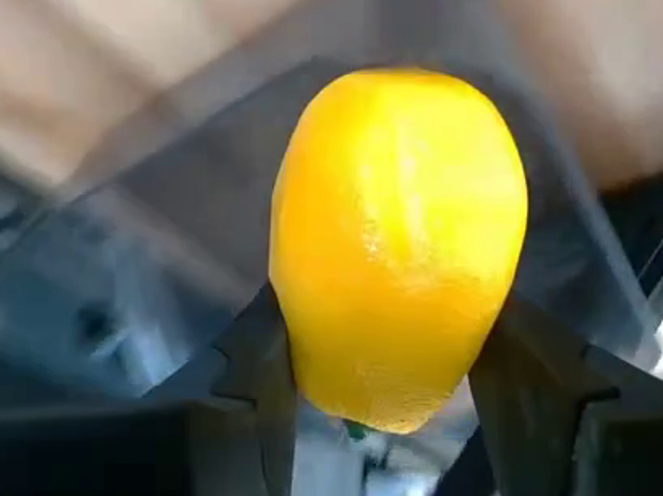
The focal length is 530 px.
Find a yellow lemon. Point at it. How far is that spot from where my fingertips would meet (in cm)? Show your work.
Where the fingertips would meet: at (397, 300), depth ≈ 10.9 cm
Yellow lemon: at (397, 211), depth ≈ 7.5 cm
Forward = object depth − fingertip depth = 7.5 − 10.9 = -3.4 cm
Right of the fingertips ≈ -0.3 cm
Down from the fingertips ≈ -1.8 cm
Total distance = √(forward² + right² + down²) = √((-3.4)² + (-0.3)² + (-1.8)²) = 3.9 cm
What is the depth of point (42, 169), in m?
0.228
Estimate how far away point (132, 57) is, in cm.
18.2
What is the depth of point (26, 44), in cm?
18.2
